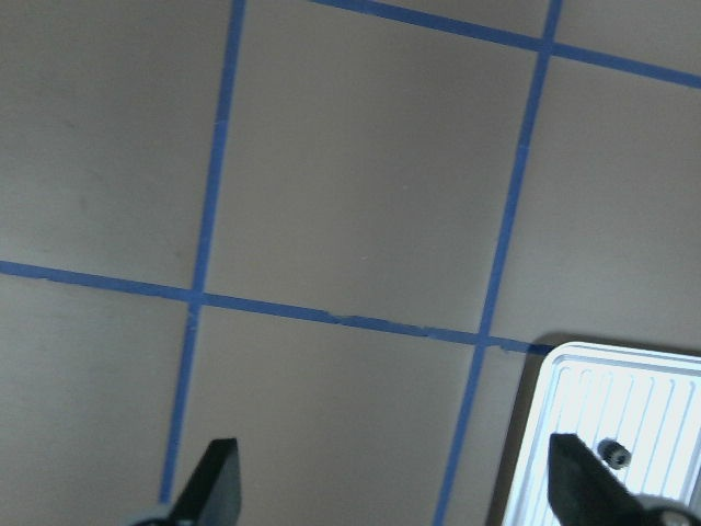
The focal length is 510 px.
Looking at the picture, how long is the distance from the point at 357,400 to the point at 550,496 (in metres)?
0.293

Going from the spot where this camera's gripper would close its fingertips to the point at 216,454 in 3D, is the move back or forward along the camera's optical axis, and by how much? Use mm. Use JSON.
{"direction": "back", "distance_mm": 26}

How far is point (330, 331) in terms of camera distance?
0.416 meters

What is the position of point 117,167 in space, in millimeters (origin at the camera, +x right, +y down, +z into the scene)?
(-180, -70, 380)

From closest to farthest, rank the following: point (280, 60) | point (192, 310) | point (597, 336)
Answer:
point (280, 60)
point (192, 310)
point (597, 336)

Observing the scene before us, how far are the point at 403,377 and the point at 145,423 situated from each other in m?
0.217

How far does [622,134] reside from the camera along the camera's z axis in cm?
40.6

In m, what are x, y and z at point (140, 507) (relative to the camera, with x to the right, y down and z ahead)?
(-0.184, 0.211, 0.429)

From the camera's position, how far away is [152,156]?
0.381m

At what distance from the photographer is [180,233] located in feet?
1.287

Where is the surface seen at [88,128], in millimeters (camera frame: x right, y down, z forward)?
(-199, -97, 374)

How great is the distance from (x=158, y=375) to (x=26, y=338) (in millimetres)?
105

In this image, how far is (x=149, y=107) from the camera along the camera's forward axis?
375 millimetres

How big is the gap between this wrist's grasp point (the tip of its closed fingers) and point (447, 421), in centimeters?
29.7

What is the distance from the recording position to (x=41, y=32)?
36.1cm

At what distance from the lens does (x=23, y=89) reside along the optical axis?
36.6 cm

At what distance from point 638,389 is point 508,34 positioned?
32.1cm

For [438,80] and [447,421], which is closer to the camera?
[438,80]

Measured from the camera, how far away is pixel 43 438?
16.22 inches

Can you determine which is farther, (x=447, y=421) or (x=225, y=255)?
(x=447, y=421)

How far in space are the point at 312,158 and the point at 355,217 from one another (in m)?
0.057

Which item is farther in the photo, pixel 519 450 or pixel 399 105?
pixel 519 450

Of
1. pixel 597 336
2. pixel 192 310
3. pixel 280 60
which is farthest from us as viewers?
pixel 597 336

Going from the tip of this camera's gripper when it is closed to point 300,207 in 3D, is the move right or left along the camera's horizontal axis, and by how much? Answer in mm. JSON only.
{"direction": "left", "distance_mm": 55}

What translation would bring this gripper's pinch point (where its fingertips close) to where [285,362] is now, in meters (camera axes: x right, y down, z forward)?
(-0.070, 0.024, 0.257)

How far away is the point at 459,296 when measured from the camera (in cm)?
41.9

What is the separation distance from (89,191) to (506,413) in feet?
1.265
